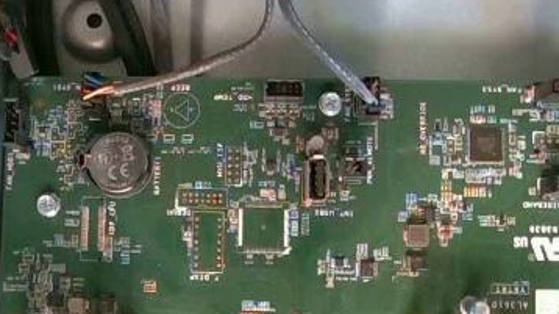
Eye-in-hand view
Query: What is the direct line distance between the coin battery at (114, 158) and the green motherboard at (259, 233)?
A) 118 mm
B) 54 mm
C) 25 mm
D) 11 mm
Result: B
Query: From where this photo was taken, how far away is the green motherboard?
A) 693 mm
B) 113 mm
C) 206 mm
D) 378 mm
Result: C
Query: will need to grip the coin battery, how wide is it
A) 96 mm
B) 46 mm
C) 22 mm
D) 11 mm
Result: C
